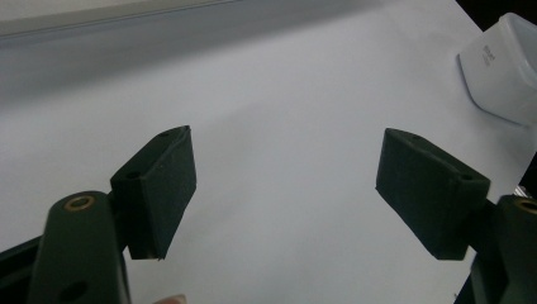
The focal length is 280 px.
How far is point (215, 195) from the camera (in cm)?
17.3
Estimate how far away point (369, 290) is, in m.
0.19
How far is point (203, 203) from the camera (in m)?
0.17
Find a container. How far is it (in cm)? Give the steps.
Location: (500, 70)
Edges: (497, 23), (497, 115)
Size in the image = 115 - 23 = 92 px
True size ≈ 11.2 cm
Depth = focal length · true size / size in the image = 280 · 11.2 / 92 = 34.1 cm
